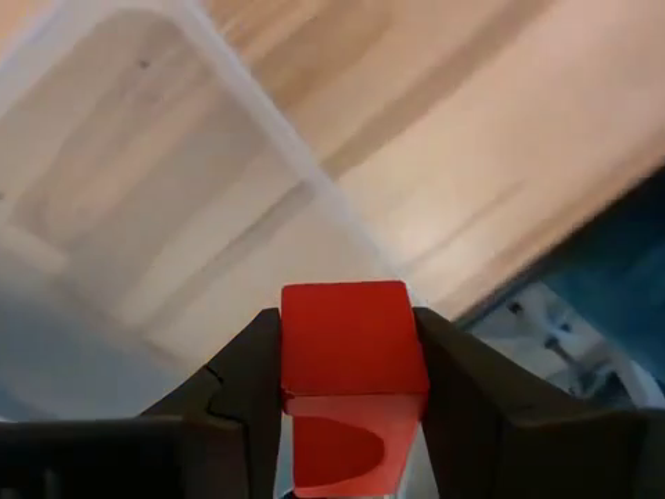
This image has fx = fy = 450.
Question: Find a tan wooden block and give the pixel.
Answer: no tan wooden block in view

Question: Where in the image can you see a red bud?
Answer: no red bud in view

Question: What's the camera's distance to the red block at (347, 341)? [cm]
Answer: 9.6

